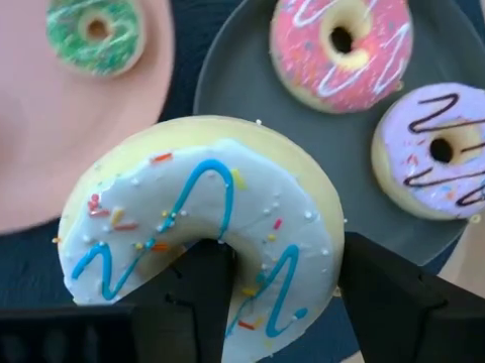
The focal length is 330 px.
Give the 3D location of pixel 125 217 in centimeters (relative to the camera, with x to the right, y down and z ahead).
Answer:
(-2.7, 0.9, 7.7)

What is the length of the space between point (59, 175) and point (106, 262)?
0.109 meters

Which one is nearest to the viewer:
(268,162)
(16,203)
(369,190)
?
(268,162)

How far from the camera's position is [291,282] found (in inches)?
3.35

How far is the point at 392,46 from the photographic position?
174 mm

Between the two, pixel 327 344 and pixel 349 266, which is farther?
pixel 327 344

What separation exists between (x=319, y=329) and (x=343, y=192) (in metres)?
0.096

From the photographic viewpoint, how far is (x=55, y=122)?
0.178 meters

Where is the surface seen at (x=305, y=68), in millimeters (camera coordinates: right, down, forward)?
(34, -60, 172)

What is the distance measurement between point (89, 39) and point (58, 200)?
83 mm

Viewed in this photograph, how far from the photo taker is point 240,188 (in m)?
0.075

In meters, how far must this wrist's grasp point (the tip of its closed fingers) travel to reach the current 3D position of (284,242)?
0.029

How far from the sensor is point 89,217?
77 mm

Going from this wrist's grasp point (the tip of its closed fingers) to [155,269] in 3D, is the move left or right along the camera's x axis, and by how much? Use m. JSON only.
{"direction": "left", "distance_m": 0.038}

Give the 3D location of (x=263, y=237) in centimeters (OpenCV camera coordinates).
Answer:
(0.5, 1.4, 8.0)

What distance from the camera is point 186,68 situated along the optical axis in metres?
0.197

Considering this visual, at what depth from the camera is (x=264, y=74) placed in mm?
198

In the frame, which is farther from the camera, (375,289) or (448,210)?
(448,210)

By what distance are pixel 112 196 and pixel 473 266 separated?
25.7cm

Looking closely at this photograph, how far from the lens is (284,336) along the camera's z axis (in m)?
0.093

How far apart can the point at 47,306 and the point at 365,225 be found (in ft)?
0.651

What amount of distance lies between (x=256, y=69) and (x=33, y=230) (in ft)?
0.529

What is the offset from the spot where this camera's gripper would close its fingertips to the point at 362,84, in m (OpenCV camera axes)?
(0.050, -0.074, 0.068)

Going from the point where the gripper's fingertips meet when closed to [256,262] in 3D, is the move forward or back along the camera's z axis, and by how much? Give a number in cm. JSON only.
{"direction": "back", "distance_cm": 2.5}

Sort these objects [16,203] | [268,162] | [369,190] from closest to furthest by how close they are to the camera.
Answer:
[268,162] < [16,203] < [369,190]

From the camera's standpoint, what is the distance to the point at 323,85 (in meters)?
0.175

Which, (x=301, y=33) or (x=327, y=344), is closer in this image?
(x=301, y=33)
